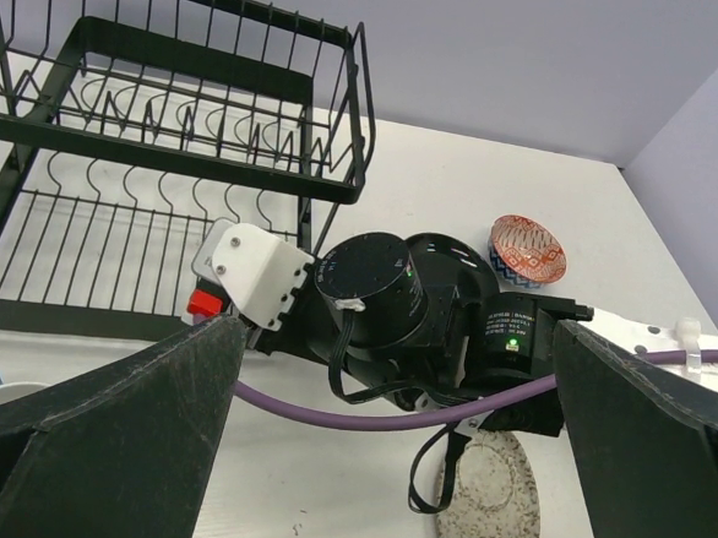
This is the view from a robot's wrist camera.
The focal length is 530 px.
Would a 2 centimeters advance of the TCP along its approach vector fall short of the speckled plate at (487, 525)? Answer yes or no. yes
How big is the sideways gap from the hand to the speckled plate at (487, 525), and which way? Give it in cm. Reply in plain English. It comes to 7.6 centimeters to the right.
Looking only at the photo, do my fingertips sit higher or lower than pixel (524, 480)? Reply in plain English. In the photo, the fingertips appear higher than pixel (524, 480).
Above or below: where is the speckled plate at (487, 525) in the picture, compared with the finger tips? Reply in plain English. In the picture, the speckled plate at (487, 525) is below the finger tips.
